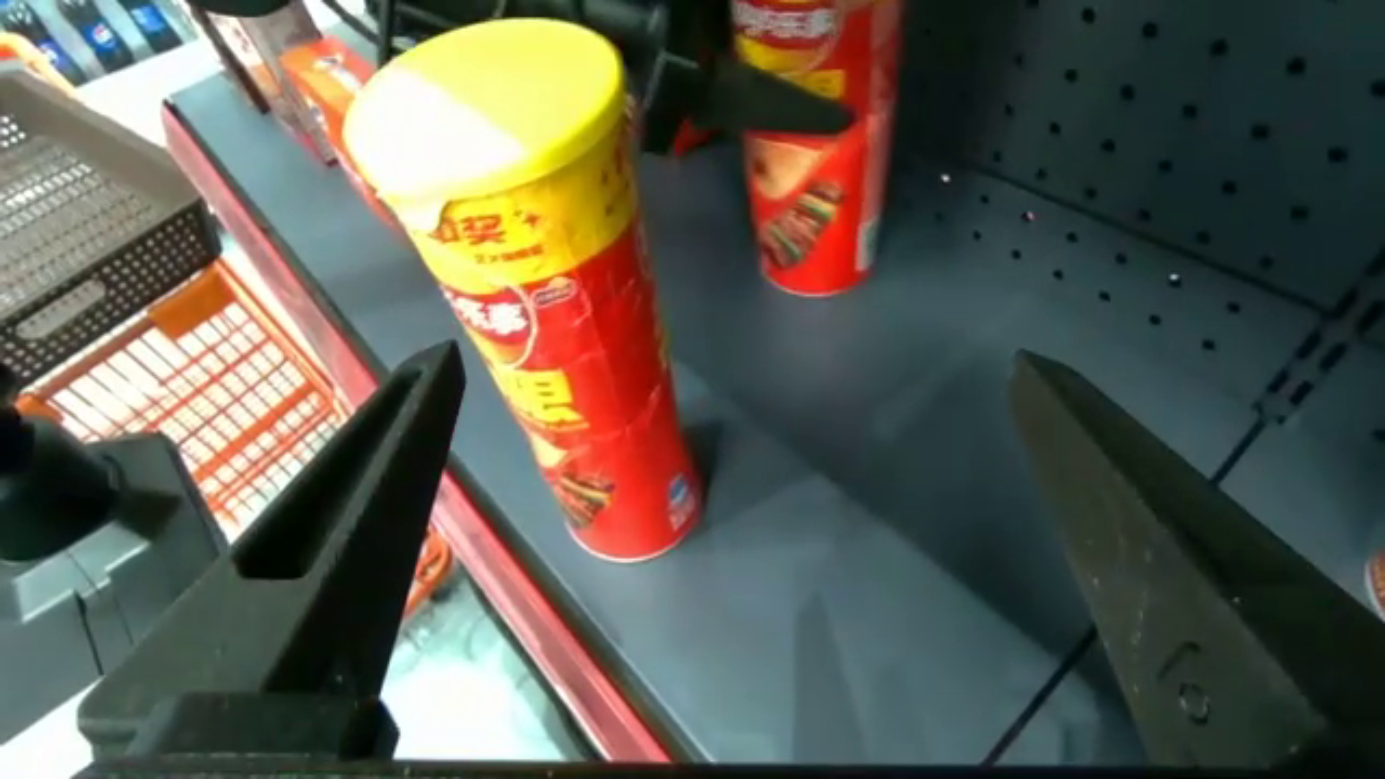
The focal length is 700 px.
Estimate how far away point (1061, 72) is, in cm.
30.1
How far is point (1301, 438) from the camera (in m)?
0.31
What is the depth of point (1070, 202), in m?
0.34
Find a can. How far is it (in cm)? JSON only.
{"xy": [825, 42], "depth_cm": 29.1}
